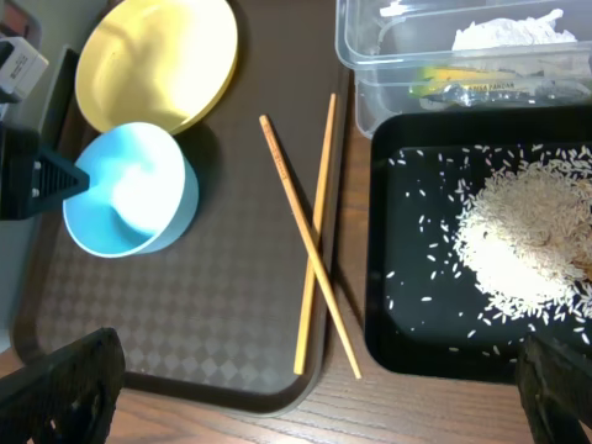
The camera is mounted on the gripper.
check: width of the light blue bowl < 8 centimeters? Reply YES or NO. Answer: NO
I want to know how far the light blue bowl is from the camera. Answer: Looks like 38.1 centimeters.
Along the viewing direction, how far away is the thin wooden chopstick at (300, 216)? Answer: It's 33.2 centimeters away.
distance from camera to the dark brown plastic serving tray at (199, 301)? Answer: About 34.5 centimeters from the camera.
